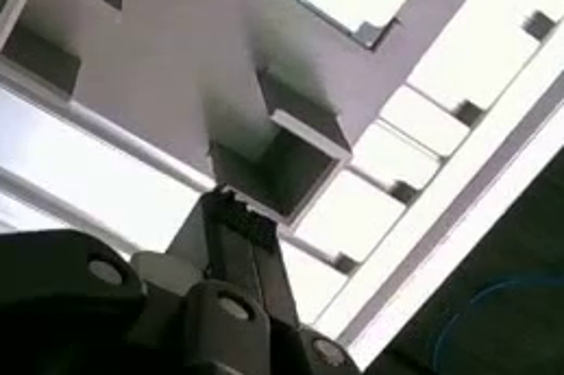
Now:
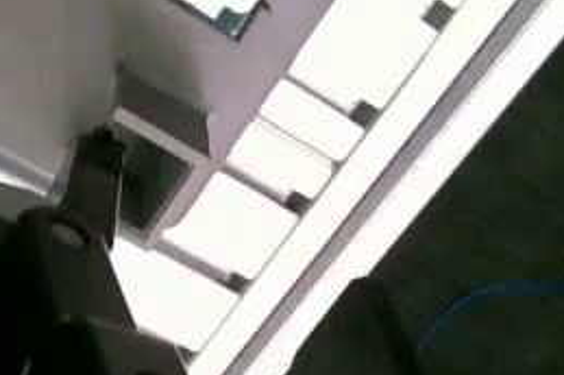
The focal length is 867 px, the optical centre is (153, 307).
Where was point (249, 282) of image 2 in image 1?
[358, 264]
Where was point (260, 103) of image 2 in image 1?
[381, 106]
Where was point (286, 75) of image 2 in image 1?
[406, 81]
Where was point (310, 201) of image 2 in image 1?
[417, 192]
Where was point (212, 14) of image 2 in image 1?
[352, 27]
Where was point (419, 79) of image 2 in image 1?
[520, 84]
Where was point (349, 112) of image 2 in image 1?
[456, 112]
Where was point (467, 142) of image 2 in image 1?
[560, 140]
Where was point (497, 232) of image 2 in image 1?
[517, 227]
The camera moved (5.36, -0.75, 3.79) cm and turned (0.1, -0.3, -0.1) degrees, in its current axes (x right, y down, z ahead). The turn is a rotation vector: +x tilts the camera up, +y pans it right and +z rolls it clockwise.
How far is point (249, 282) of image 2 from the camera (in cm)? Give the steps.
Match in image 1: (358, 264)
Lens distortion: small
With the camera's turn undone = (358, 264) rotated by (-0.1, 0.3, 0.1) degrees = (363, 266)
Parallax in x = 363 - 249 = 114 px
Pixels from centre = 363 - 153 = 210 px
Depth = (focal length · move right - pixels from centre · move ahead) / parallax = (867 · 5.36 - 210 · 3.79) / 114 = (4647.12 - 795.9) / 114 = 3851.22 / 114 = 33.8 cm
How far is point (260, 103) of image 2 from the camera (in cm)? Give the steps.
Match in image 1: (381, 106)
Lens distortion: small
With the camera's turn undone = (381, 106) rotated by (-0.1, 0.3, 0.1) degrees = (386, 108)
Parallax in x = 386 - 260 = 126 px
Pixels from centre = 386 - 153 = 233 px
Depth = (focal length · move right - pixels from centre · move ahead) / parallax = (867 · 5.36 - 233 · 3.79) / 126 = (4647.12 - 883.07) / 126 = 3764.05 / 126 = 29.9 cm
